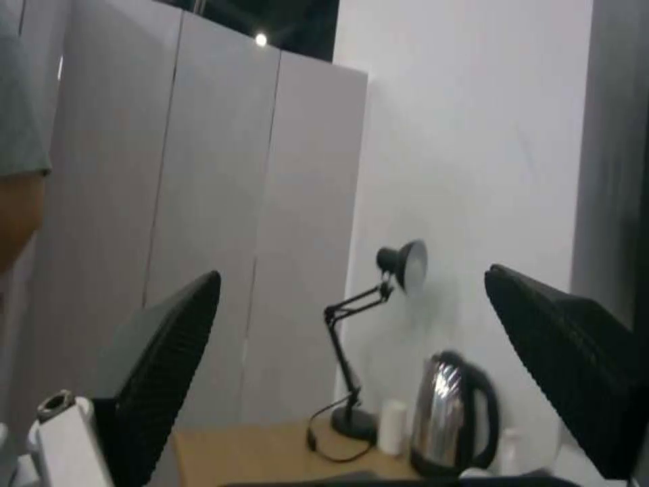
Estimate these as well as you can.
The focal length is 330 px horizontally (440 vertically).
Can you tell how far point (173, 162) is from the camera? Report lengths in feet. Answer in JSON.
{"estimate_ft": 4.2}
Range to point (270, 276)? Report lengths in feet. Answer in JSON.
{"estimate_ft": 4.5}
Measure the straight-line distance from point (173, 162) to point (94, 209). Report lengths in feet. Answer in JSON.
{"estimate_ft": 1.0}
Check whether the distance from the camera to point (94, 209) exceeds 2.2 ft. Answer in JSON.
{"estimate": true}
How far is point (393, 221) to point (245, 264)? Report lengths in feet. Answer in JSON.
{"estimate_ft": 2.0}
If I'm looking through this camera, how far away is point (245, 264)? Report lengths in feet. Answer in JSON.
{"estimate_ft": 4.5}
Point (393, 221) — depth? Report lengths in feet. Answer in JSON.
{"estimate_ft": 4.1}
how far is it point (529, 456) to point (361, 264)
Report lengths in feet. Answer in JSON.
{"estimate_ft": 2.6}
